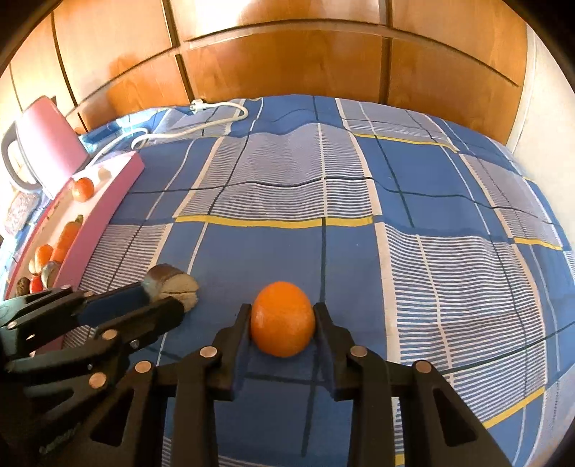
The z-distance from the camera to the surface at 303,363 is 10.3 cm.
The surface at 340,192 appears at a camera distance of 17.4 cm.
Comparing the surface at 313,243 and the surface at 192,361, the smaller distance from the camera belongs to the surface at 192,361.
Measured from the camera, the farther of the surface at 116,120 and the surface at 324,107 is the surface at 116,120.
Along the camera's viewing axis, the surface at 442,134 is 24.2 cm out.
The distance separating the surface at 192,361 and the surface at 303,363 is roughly 5.7 cm.
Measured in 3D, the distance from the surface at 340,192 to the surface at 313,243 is 5.6 cm.
